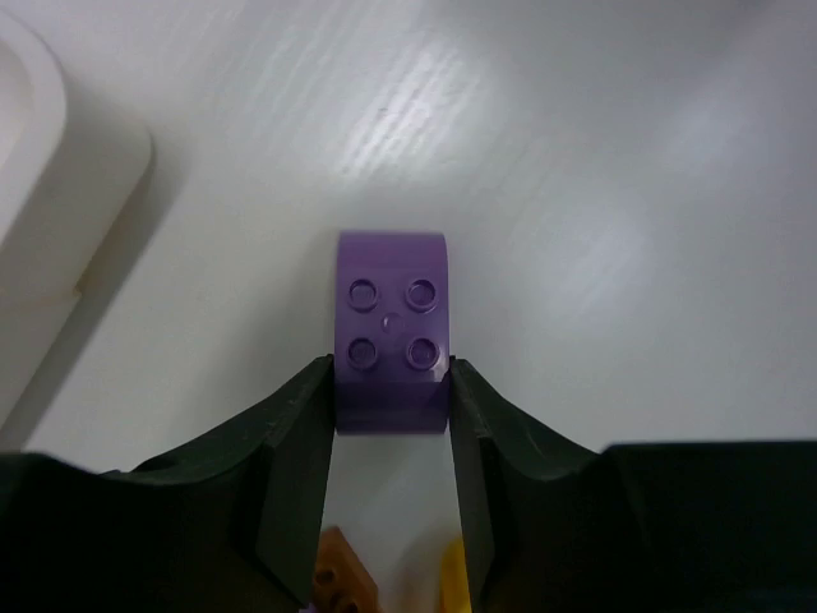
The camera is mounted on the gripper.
**Work out how far the brown lego @ [345, 588] is from the camera's viewpoint.**
Roughly 17.2 cm

**How big is the purple brick @ [392, 275] along its longest side?**
Roughly 5.5 cm

**Determine the physical width of the purple brick @ [392, 275].**
Roughly 3.0 cm

